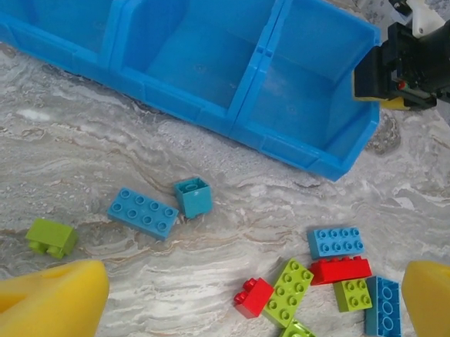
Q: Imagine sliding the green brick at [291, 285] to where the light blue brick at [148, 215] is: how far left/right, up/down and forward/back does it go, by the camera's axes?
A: 5.7 inches left; 3.0 inches up; 0.6 inches back.
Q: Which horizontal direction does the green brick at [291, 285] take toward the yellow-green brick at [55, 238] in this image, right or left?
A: Left.
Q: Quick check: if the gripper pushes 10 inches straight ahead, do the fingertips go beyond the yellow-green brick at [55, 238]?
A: Yes.
